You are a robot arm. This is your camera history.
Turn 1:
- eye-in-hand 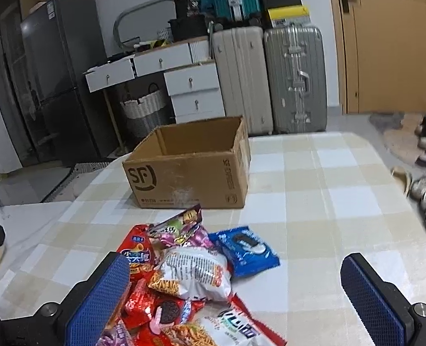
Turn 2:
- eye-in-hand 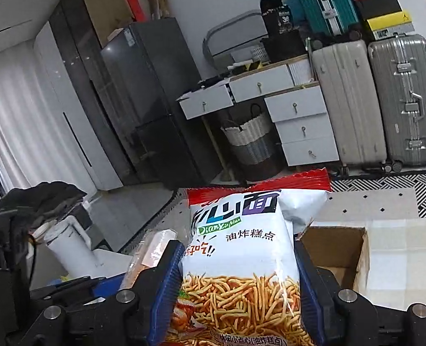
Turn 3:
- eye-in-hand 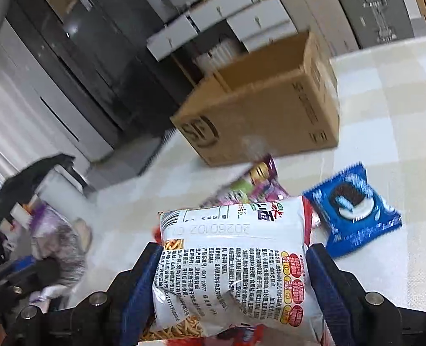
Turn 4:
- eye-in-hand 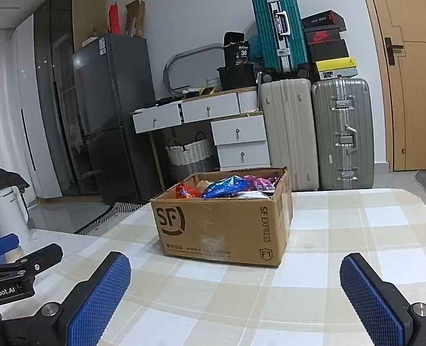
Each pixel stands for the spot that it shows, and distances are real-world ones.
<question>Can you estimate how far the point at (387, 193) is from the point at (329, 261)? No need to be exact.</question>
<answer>About 31 cm.</answer>
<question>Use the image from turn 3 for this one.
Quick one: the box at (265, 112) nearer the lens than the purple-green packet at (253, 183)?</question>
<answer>Nope.</answer>
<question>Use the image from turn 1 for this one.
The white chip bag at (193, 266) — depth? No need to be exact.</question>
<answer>About 28 cm.</answer>
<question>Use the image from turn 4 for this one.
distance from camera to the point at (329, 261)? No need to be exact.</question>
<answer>About 36 cm.</answer>
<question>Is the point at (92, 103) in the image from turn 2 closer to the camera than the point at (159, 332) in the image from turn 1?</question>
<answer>Nope.</answer>
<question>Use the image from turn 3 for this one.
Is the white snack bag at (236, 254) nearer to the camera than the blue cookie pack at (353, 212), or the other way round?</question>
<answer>The white snack bag.</answer>
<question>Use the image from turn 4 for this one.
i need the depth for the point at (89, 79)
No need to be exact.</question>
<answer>About 235 cm.</answer>
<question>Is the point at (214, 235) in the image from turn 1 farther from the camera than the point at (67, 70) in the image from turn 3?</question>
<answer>Nope.</answer>
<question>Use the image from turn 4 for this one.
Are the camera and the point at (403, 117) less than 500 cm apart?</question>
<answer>Yep.</answer>
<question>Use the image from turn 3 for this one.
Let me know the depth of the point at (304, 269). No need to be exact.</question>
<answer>About 9 cm.</answer>
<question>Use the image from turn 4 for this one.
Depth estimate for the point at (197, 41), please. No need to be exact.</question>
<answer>About 239 cm.</answer>
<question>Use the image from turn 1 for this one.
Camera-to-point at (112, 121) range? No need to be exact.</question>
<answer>About 237 cm.</answer>
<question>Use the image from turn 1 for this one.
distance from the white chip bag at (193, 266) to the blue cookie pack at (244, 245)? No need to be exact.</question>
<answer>About 9 cm.</answer>
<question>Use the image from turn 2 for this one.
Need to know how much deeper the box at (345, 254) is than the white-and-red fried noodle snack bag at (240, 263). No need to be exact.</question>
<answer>About 32 cm.</answer>
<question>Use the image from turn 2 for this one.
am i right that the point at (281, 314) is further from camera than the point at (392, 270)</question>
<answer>Nope.</answer>
